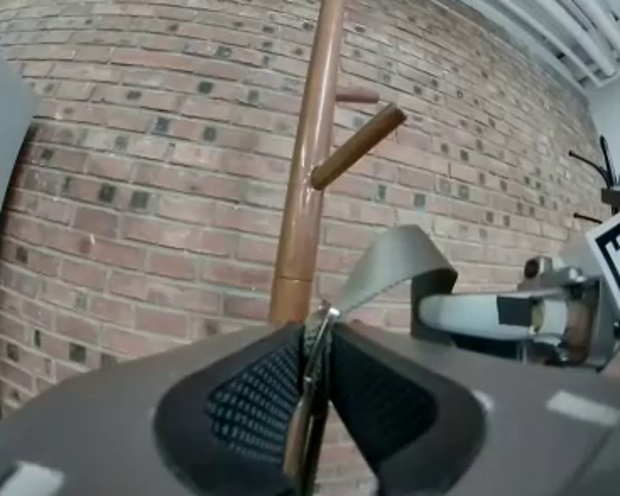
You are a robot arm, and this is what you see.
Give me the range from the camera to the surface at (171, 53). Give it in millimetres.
475 mm
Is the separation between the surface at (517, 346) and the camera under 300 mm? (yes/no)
yes
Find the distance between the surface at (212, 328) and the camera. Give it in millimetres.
499 mm
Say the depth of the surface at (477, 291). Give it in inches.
25.8 in
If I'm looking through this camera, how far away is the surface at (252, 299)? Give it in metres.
0.519 m
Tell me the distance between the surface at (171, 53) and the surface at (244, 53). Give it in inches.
7.4 in
